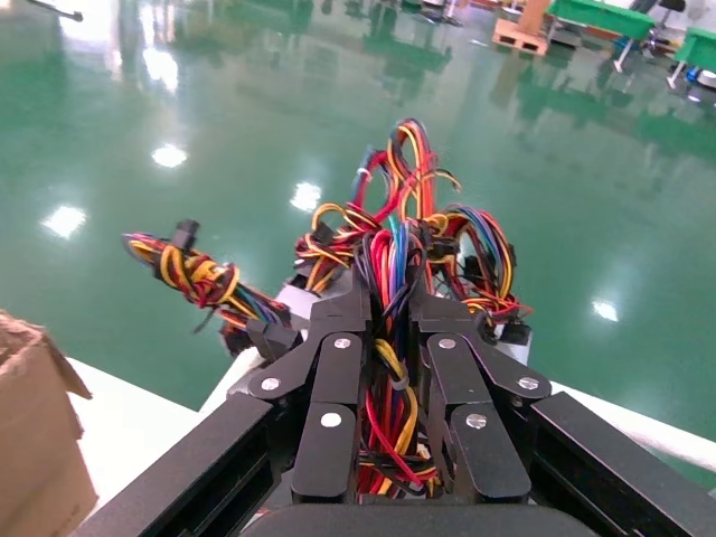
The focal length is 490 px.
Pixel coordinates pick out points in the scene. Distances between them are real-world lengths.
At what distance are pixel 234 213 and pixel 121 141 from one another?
0.684 metres

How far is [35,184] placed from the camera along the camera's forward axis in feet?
5.972

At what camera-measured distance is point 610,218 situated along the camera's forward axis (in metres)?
2.377

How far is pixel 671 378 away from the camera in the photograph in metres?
1.677

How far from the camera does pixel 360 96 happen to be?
285.9 centimetres

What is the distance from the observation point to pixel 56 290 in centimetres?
148.1

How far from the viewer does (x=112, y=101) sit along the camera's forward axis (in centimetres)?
234.8

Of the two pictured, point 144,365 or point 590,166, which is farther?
point 590,166

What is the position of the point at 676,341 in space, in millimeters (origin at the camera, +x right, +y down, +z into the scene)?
(1188, 274, 1817)

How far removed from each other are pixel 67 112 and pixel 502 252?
8.013 ft

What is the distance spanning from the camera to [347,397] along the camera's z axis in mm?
96

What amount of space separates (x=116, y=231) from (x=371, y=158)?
1571mm

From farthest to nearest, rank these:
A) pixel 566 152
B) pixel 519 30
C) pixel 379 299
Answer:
1. pixel 519 30
2. pixel 566 152
3. pixel 379 299

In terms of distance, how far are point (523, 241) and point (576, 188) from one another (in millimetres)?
674

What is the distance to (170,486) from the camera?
7.5cm

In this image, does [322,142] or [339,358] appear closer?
[339,358]

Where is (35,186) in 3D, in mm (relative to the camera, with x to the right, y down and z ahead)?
(-1210, -308, 1807)

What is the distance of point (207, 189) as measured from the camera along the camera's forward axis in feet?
6.476

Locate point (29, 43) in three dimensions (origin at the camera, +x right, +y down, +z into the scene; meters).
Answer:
(-1.798, -1.234, 2.644)

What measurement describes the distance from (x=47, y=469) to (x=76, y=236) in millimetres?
1443

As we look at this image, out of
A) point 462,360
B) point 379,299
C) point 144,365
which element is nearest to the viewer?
point 462,360

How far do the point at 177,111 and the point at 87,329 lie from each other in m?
1.372

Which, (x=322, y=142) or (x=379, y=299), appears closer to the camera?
(x=379, y=299)
